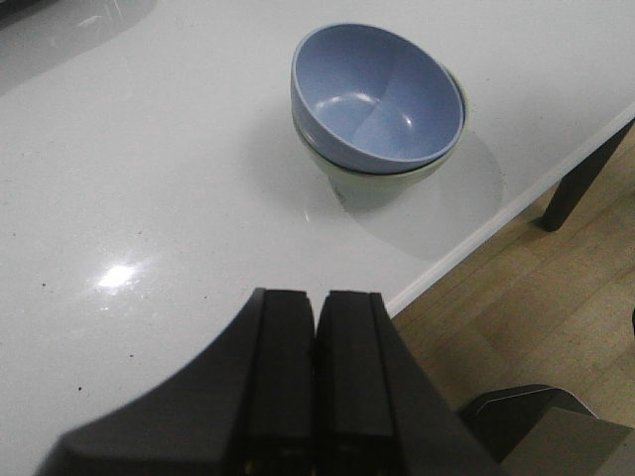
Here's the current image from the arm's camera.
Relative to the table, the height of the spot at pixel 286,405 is 0.26m.
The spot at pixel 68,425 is 0.00m above the table.
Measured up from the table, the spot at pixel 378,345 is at 0.25m.
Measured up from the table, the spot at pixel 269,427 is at 0.26m.
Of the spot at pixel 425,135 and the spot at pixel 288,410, the spot at pixel 425,135 is lower.
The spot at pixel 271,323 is 0.24m above the table.
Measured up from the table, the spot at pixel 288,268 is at 0.00m.
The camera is 0.34m above the table.
